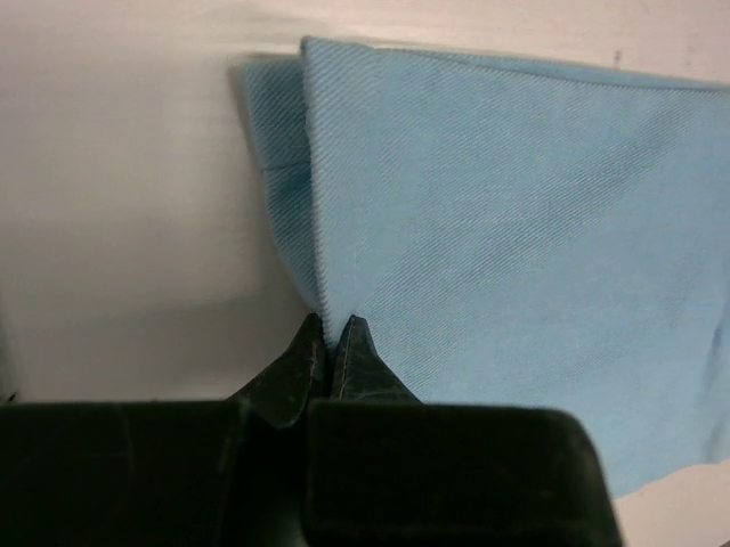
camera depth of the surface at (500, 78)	5.9 in
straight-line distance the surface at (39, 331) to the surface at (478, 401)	6.6 in
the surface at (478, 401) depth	7.9 in
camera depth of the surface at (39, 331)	5.0 in
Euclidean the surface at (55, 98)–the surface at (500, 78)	5.2 in
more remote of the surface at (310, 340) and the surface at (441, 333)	the surface at (441, 333)
